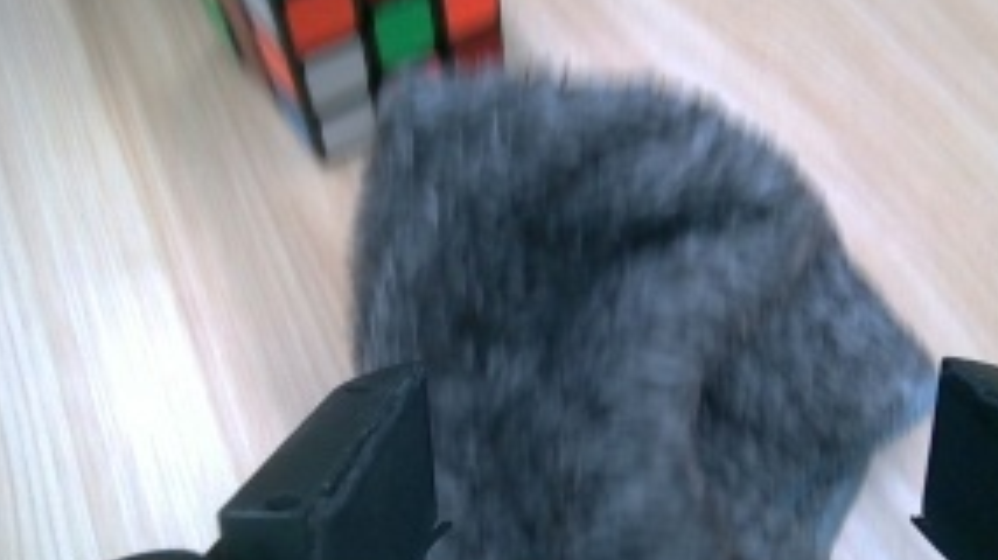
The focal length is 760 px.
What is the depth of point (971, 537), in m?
0.085
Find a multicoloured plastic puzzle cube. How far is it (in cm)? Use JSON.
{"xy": [344, 12], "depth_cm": 16.9}
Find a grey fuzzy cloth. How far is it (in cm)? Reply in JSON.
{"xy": [744, 411], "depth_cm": 15.4}
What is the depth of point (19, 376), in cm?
16.3
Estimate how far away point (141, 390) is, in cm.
16.5
